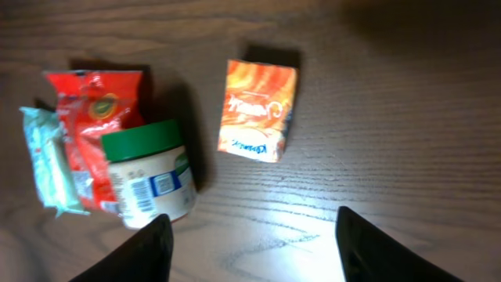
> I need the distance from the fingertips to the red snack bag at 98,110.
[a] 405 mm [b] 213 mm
[b] 213 mm
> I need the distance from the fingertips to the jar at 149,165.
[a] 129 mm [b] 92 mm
[a] 129 mm
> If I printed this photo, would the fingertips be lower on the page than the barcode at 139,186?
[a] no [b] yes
[b] yes
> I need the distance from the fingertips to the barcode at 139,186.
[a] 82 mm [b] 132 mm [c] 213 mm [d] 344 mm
[b] 132 mm
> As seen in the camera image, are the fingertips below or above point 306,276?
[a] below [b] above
[b] above
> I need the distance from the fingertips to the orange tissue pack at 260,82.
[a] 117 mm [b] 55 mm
[a] 117 mm
